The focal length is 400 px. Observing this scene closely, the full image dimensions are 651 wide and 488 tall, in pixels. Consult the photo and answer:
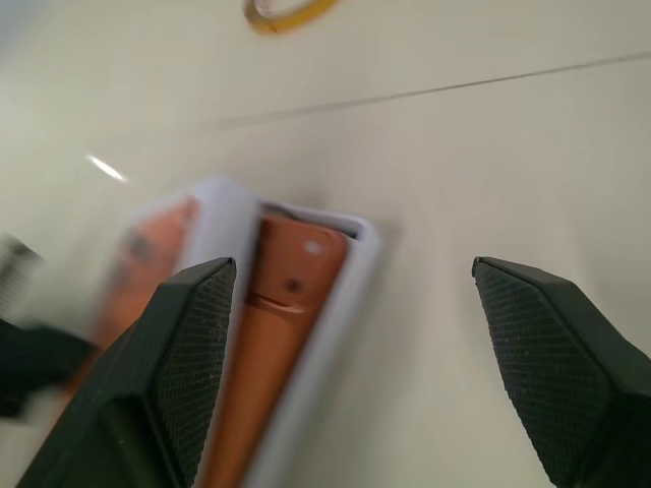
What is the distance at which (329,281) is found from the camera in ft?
0.579

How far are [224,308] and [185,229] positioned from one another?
11.2 centimetres

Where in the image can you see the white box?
(341, 315)

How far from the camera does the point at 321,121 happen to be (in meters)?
0.268

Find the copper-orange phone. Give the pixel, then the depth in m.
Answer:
(280, 337), 0.166 m

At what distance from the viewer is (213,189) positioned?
0.634ft

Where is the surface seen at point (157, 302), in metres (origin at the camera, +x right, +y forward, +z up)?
(-0.029, 0.072, -0.011)

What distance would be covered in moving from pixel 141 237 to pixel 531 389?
0.204 metres

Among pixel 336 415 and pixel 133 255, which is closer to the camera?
pixel 336 415

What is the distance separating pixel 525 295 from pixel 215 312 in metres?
0.063

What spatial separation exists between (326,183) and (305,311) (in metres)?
0.093

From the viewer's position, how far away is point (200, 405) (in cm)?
7.2

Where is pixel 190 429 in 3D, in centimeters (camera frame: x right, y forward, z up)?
(-2.2, 6.7, -3.1)

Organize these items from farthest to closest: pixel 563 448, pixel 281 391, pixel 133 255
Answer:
pixel 133 255 → pixel 281 391 → pixel 563 448

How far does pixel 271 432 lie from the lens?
0.153m

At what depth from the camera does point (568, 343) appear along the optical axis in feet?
0.213

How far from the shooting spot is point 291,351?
0.164 m

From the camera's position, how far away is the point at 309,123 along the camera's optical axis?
0.892 ft

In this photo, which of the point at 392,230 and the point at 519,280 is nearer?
the point at 519,280
